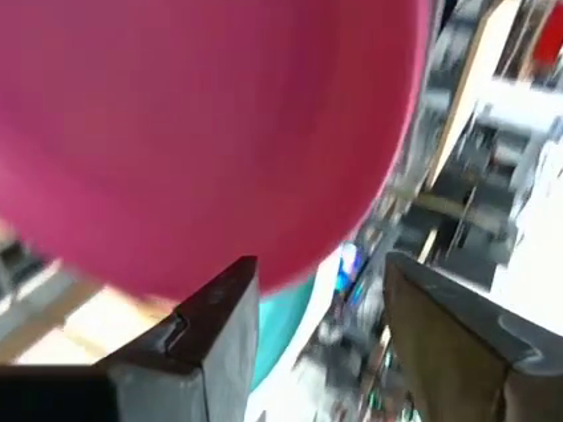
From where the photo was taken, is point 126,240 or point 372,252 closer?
point 126,240

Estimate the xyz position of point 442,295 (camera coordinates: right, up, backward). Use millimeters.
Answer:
(29, -15, -78)

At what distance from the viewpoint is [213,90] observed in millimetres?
125

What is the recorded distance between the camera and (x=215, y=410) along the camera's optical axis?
61 millimetres

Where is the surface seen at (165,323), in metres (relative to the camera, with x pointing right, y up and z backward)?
(-0.019, -0.018, -0.069)

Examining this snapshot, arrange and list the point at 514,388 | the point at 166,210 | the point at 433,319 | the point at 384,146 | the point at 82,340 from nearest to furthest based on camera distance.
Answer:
1. the point at 514,388
2. the point at 433,319
3. the point at 384,146
4. the point at 166,210
5. the point at 82,340

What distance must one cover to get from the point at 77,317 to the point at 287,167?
0.278 meters

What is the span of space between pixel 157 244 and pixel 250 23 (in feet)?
0.252

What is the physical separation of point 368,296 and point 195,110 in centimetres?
332.2

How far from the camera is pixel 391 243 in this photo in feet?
11.840

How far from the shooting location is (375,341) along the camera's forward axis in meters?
3.280

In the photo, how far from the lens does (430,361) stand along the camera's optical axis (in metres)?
0.078

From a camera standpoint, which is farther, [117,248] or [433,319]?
[117,248]

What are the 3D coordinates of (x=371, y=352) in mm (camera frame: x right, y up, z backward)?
(692, -1092, -3349)

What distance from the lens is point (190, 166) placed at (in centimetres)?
13.8

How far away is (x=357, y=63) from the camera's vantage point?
0.330 ft

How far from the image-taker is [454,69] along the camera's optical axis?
1.994 m

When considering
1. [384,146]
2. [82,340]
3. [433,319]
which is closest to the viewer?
[433,319]

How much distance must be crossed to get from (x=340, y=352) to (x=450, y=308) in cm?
365.3

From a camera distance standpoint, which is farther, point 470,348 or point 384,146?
point 384,146

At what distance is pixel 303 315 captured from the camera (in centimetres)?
67.8

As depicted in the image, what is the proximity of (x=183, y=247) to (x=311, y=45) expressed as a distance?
75 millimetres

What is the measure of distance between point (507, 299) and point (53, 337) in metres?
4.719
